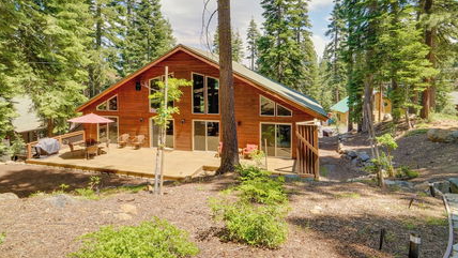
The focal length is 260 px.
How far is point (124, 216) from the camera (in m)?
4.320
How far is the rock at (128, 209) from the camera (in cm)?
469.7
